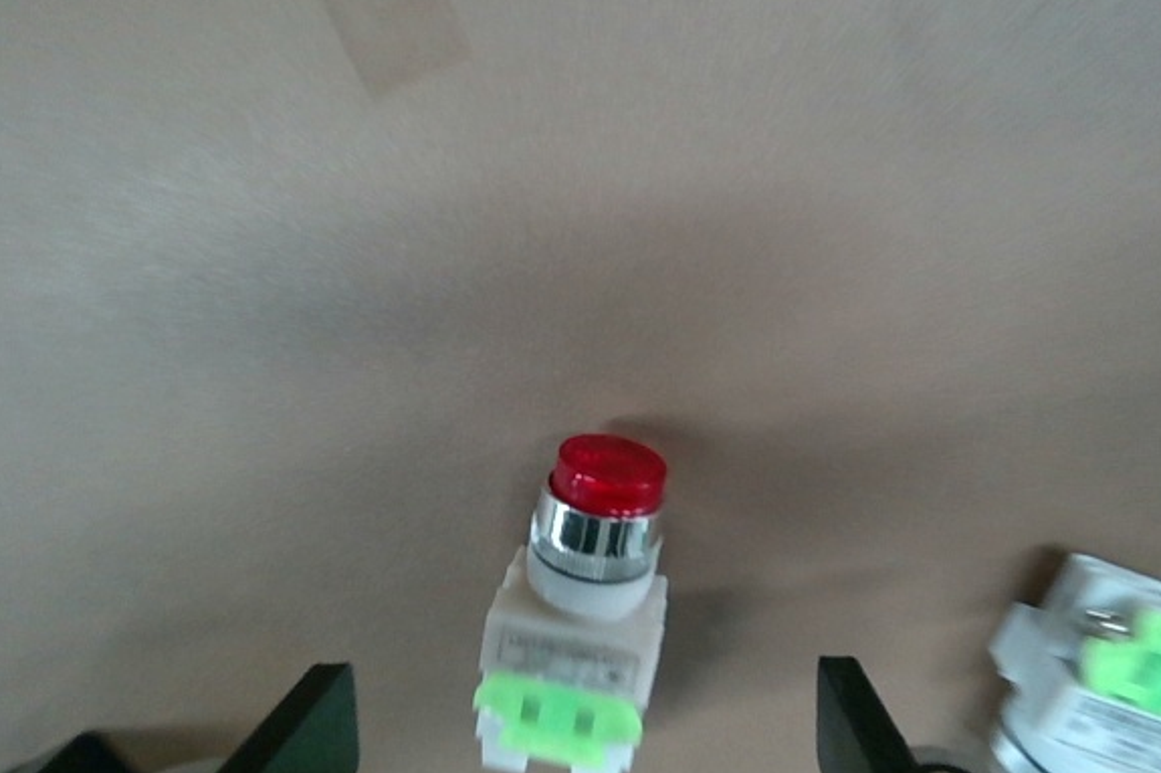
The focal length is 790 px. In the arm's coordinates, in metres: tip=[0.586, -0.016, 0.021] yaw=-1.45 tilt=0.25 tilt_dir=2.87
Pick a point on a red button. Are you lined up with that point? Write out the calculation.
Red button: pixel (584, 620)
Where the gripper would land: (591, 674)
Gap right in the image ≈ -0.002 m
Gap up in the image ≈ 0.011 m
Image right, in the arm's axes = (cos(yaw), sin(yaw)) = (cos(-1.45), sin(-1.45)) = (0.121, -0.993)
Image up, in the arm's axes = (-sin(yaw), cos(yaw)) = (0.993, 0.121)
Move = gap right × image right + gap up × image up = -0.002 × (0.121, -0.993) + 0.011 × (0.993, 0.121) = (0.011, 0.003) m
Target = tip + move = (0.586, -0.016) + (0.011, 0.003) = (0.597, -0.013) m
Distance to move = √(0.011² + 0.003²) = 0.011 m
Lined up (within 0.02 m)? 0.011 < 0.02, so yes
